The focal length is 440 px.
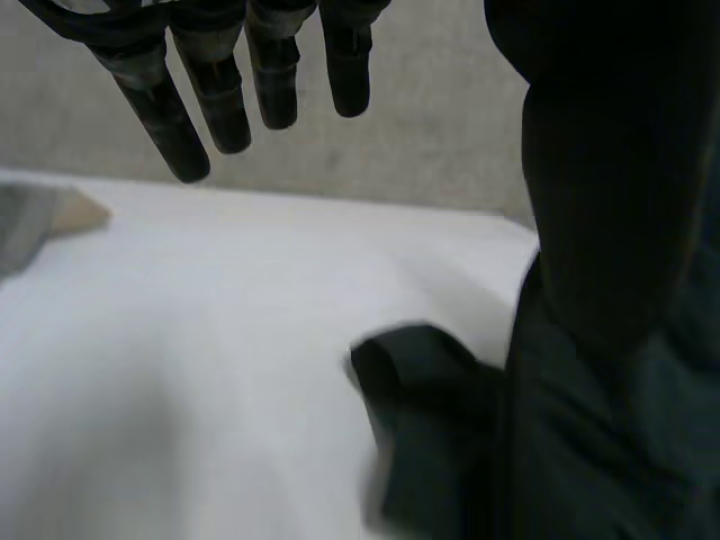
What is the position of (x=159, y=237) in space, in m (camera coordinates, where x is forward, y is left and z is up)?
(0.470, 0.216, 0.038)

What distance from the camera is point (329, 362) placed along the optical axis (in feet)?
1.100

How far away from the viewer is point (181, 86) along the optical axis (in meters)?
0.622

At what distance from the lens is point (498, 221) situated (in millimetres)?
947

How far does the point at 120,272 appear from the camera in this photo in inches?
15.17

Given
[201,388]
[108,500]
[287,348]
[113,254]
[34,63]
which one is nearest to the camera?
[108,500]

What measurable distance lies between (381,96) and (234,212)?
340mm

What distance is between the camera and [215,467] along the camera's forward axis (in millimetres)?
230

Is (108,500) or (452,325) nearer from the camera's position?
(108,500)

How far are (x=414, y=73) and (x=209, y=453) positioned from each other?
2.348ft

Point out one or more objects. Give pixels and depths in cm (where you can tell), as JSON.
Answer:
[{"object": "grey cloth", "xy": [21, 224], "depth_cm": 37.5}, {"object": "dark garment", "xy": [596, 450]}]

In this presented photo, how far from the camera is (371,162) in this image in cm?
81.1

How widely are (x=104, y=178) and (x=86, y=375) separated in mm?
462

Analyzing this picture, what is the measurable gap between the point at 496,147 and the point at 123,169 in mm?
699

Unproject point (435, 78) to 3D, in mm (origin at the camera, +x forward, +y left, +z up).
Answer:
(788, -134, 351)

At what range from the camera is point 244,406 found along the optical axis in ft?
0.900

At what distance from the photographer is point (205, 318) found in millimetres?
351

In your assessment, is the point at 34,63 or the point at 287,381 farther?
the point at 34,63
